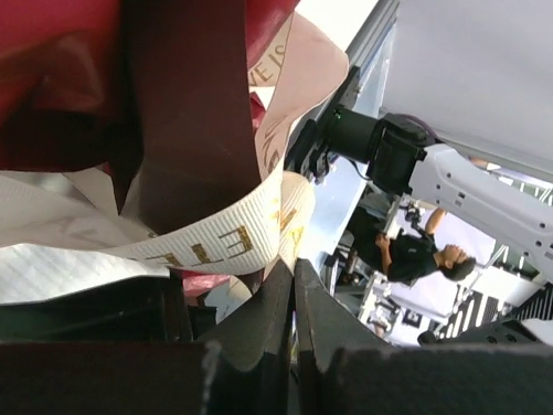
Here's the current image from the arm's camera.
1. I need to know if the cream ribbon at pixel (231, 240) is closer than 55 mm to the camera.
No
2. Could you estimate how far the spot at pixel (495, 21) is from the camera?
Roughly 692 mm.
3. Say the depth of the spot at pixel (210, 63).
I'd estimate 99 mm.
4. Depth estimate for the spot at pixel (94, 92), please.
I'd say 109 mm.
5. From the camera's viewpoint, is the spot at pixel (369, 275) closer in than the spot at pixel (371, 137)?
No
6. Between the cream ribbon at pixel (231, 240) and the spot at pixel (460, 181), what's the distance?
Looks like 421 mm.
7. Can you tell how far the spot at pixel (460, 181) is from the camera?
About 479 mm.
